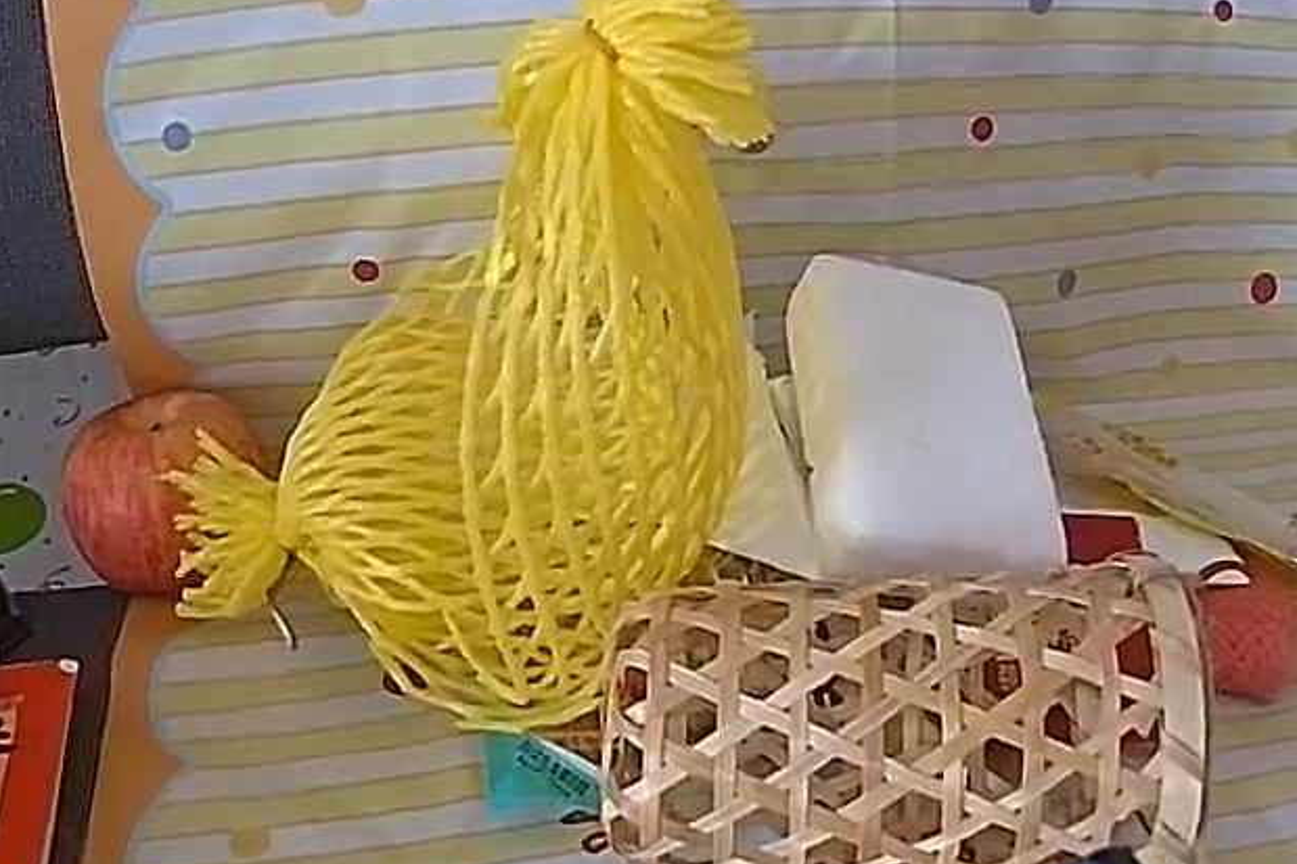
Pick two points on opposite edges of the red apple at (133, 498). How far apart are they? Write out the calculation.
True span ≈ 7.3 cm
Endpoints: (94, 568), (196, 390)
Span in pixels = √((196 − 94)² + (568 − 390)²) = 205 px
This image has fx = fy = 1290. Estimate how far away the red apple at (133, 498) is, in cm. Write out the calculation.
Depth = focal length × true span / span in pixels = 1290 × 7.3 / 205 = 45.9 cm
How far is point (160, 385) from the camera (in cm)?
46.9
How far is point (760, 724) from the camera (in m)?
0.276
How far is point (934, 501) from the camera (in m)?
0.342
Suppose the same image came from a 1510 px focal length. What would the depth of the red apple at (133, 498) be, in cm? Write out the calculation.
Depth = focal length × true span / span in pixels = 1510 × 7.3 / 205 = 53.8 cm
